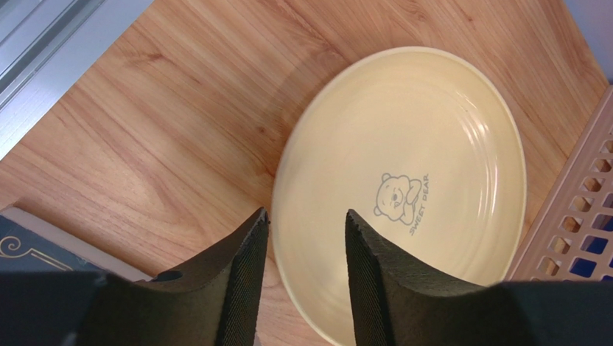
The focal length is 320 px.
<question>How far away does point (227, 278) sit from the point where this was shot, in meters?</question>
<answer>0.073 meters</answer>
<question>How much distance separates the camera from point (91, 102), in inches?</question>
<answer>6.3 inches</answer>
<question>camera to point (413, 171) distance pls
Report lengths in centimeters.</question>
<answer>22.7 centimeters</answer>
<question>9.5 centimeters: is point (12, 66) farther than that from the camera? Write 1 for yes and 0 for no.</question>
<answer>1</answer>
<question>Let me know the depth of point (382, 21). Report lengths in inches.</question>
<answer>8.5 inches</answer>
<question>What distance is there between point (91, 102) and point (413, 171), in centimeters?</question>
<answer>20.0 centimeters</answer>
